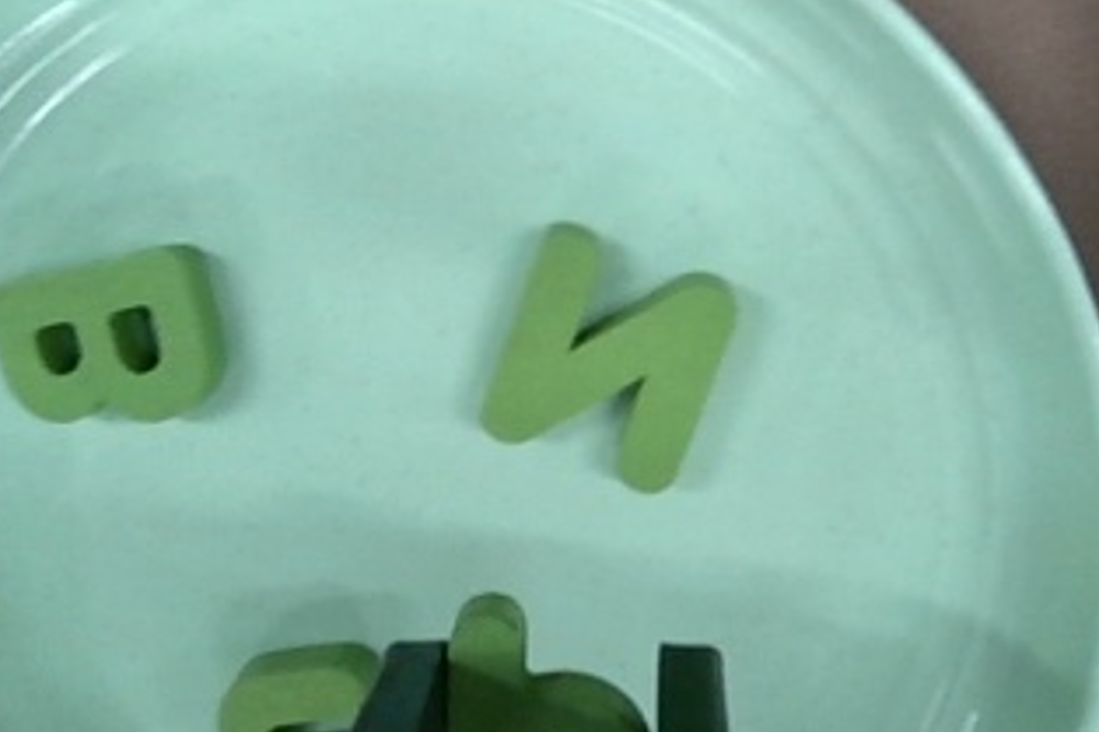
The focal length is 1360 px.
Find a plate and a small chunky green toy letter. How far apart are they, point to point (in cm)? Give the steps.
Plate: pixel (337, 43), depth ≈ 19.1 cm
Small chunky green toy letter: pixel (659, 351), depth ≈ 18.9 cm
Difference across the image ≈ 6.3 cm
Depth difference = 19.1 - 18.9 = 0.2 cm
Straight-line distance = √(difference across the image² + depth difference²) = √(6.3² + 0.2²) = 6.3 cm
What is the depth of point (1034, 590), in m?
0.19
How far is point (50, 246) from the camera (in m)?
0.20
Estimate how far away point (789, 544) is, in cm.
20.2
